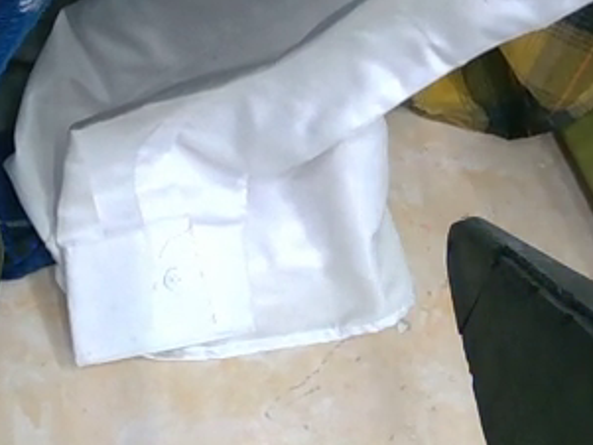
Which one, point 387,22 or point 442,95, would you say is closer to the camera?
point 387,22

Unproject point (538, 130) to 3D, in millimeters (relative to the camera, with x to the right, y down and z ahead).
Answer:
(162, -63, 531)

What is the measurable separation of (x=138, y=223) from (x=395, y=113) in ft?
0.675

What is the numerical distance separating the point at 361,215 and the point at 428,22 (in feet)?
0.527

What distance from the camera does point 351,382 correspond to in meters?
0.422

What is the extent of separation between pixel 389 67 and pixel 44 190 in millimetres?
168

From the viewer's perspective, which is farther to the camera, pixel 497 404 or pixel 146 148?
pixel 146 148

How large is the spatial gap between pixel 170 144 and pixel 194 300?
8.0cm

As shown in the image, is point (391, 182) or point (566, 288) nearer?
point (566, 288)

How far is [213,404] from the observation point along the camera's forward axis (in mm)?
387

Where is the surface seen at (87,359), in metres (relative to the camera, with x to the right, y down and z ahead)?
(-0.099, 0.065, 0.365)

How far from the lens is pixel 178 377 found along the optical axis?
0.384m

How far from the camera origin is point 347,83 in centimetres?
31.9

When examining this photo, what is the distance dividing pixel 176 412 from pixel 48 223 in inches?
4.33

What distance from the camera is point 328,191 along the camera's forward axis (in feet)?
1.336

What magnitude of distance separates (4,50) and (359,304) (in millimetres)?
343

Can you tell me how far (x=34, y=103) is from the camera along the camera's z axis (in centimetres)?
34.0

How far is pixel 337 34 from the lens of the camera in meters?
0.290

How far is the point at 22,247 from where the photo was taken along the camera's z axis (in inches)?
14.02

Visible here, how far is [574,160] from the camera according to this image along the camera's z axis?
557 millimetres

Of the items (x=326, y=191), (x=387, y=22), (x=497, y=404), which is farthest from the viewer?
(x=326, y=191)

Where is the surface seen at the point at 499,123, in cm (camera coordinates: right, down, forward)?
(13.7, -6.8, 53.2)

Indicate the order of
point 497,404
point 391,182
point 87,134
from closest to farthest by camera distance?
point 497,404 < point 87,134 < point 391,182
